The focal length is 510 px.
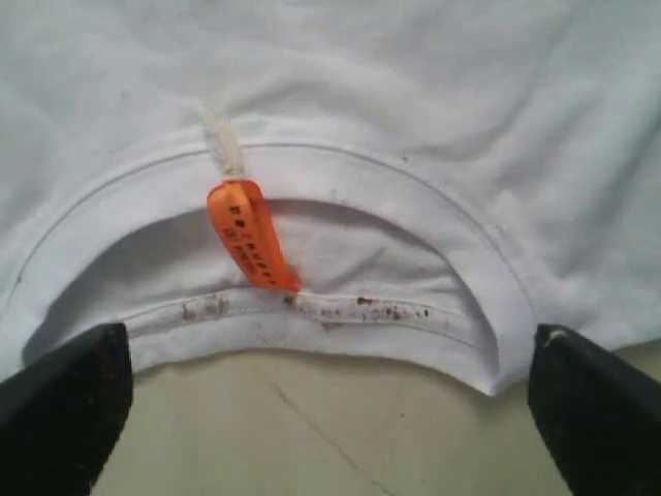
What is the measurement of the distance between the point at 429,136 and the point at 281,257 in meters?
0.07

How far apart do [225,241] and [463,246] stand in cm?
8.1

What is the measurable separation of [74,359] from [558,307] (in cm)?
15.9

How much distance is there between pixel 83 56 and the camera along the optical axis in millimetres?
162

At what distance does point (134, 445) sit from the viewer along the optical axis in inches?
8.16

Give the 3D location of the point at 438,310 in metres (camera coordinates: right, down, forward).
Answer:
(0.041, 0.032, 0.191)

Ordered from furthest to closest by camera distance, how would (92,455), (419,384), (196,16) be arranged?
(419,384)
(196,16)
(92,455)

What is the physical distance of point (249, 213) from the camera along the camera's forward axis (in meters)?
0.15

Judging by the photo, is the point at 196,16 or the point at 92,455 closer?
the point at 92,455

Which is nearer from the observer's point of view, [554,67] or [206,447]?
[554,67]

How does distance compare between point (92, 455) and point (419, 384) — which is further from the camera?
point (419, 384)

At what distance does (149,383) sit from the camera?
0.652 feet

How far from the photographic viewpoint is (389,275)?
0.18 metres

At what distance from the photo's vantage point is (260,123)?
0.17 metres

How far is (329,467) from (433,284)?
9.1 cm

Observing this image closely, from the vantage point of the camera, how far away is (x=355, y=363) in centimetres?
19.8

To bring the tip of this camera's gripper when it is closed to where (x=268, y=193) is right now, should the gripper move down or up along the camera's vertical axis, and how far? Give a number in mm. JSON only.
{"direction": "up", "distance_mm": 42}

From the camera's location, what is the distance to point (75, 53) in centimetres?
16.2

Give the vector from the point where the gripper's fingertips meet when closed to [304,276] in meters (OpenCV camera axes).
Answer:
(-0.010, -0.014, 0.062)

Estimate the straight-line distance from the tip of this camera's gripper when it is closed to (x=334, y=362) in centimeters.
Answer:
8.0

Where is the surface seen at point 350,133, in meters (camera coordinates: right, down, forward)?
(0.007, -0.030, 0.169)

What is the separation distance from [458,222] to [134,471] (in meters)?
0.17

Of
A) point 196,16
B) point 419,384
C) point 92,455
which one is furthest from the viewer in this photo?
point 419,384

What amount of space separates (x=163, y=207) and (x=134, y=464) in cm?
11.3

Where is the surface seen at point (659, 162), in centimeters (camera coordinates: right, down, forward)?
(11.2, -2.1, 17.4)

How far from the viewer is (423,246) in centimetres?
18.0

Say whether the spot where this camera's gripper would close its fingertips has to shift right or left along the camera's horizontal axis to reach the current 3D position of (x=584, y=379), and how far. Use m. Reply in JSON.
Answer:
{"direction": "right", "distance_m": 0.047}
